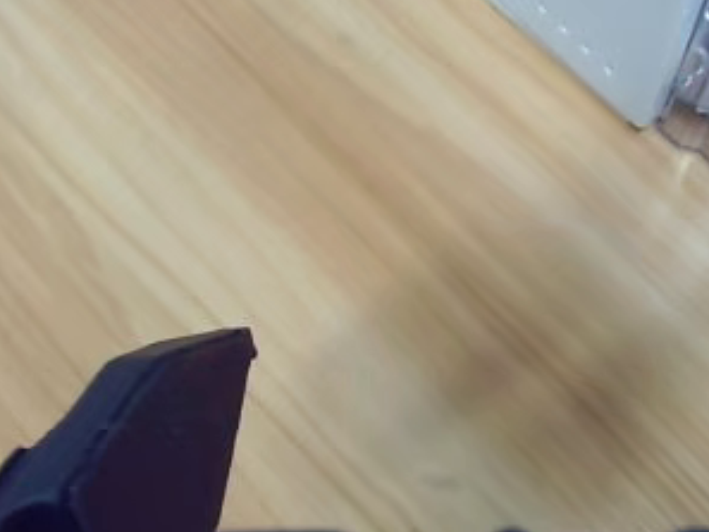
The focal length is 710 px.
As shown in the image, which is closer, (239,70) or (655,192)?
(655,192)

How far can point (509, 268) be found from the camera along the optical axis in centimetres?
26.9

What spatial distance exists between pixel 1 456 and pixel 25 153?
12.0 centimetres

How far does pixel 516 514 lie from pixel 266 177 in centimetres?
16.2

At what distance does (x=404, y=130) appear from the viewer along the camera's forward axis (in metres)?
0.296

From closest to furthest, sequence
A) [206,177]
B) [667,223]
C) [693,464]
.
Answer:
1. [693,464]
2. [667,223]
3. [206,177]

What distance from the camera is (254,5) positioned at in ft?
1.075

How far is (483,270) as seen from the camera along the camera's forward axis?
270mm

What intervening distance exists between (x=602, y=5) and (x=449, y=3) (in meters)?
0.083

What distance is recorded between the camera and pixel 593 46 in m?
0.265

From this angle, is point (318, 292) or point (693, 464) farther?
point (318, 292)

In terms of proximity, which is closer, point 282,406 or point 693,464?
point 693,464

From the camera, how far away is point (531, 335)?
0.847ft

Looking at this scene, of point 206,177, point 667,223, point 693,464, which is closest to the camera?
point 693,464

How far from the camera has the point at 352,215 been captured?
0.288 m

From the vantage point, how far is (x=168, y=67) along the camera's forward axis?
12.77 inches

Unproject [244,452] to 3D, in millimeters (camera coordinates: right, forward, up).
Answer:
(-40, 264, -67)

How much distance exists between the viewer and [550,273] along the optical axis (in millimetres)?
265

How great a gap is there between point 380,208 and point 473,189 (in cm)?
3.7

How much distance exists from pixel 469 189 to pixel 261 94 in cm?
9.3

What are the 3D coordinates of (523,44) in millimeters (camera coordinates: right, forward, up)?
(70, 299, 91)

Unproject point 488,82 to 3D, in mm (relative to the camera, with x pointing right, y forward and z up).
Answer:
(54, 296, 75)

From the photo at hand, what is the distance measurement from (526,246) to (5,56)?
8.99 inches
